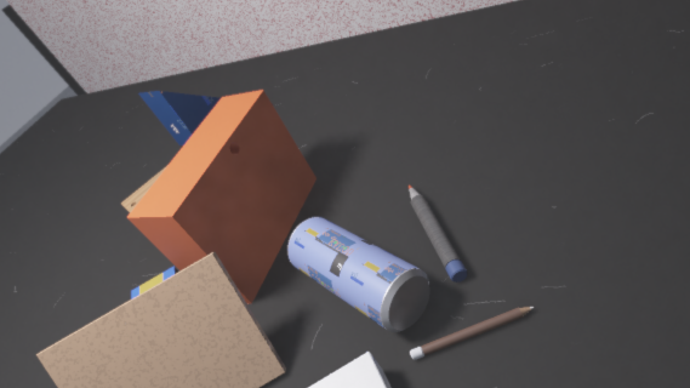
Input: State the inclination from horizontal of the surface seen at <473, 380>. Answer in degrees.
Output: 0 degrees
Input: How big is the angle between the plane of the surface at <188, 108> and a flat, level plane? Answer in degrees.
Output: 90 degrees
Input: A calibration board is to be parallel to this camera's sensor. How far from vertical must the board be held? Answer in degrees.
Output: 37 degrees
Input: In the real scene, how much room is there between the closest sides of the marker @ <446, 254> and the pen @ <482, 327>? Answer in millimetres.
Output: 45 mm
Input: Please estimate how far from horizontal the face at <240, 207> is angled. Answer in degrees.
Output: 90 degrees
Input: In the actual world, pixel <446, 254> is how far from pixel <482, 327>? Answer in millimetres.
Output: 73 mm
